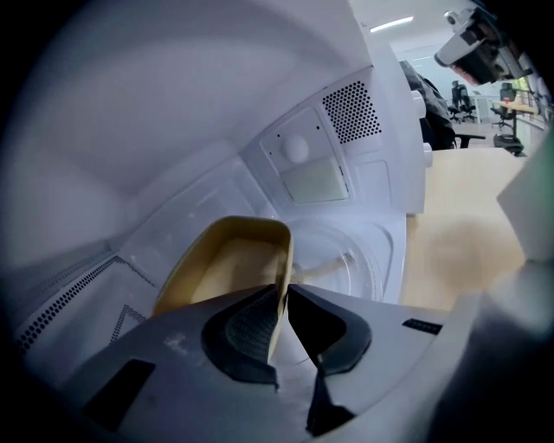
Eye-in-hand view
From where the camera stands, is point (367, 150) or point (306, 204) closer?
point (367, 150)
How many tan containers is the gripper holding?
One
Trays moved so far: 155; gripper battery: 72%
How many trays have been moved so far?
155 trays
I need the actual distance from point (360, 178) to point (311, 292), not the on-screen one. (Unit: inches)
5.7 in
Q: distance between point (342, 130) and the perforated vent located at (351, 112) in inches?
0.9 in
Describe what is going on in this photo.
A gripper with dark fingertips is holding a tan, open container by its edge inside a white microwave. The view is tilted and curved at the edges. A light wooden tabletop and an office with chairs can be seen to the right.
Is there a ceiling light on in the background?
Yes, a bright strip light is on overhead.
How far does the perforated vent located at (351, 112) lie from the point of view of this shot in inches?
4.0 in
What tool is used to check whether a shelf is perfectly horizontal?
A spirit level
